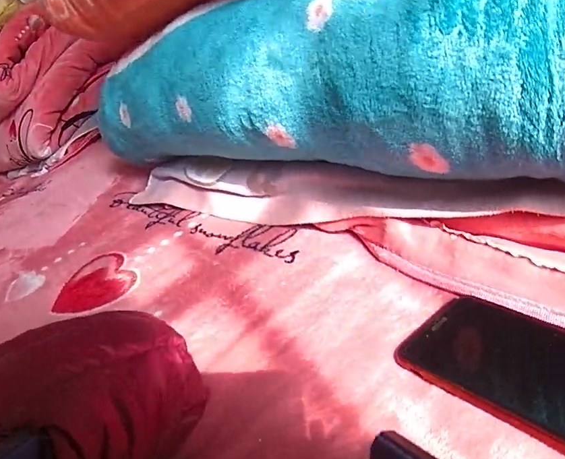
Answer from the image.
How far off is the point at (102, 164) from whoever took this picture? -> approximately 29.2 inches
Estimate how far the point at (309, 60) lies from the point at (165, 94) in the physical scene. -> approximately 6.4 inches
Relative to the camera, is the point at (309, 60) farther off than the point at (241, 257)? -> no
In three-dimensional space, how far apart are the point at (241, 257) and the point at (305, 391)? -> approximately 6.6 inches
whether the point at (25, 16) is farther from the viewer than the point at (305, 391) -> yes
